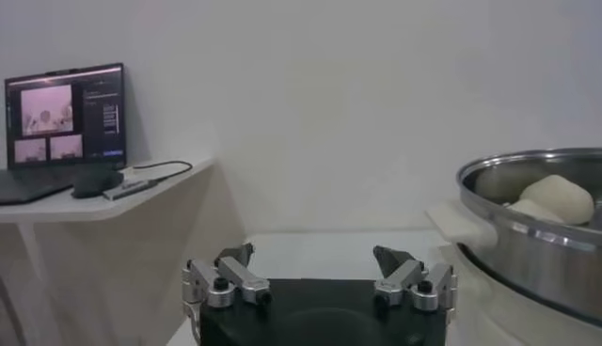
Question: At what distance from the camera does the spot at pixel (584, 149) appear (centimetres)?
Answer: Around 39.9 centimetres.

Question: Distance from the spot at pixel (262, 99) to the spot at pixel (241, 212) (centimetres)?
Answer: Around 29.2 centimetres.

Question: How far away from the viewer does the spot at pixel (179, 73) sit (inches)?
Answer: Around 29.4 inches.

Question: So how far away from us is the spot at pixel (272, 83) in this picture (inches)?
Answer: Around 27.8 inches.

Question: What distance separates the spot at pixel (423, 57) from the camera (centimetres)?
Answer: Around 63.3 centimetres.

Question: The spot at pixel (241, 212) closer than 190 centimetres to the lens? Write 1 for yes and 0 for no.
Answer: 1

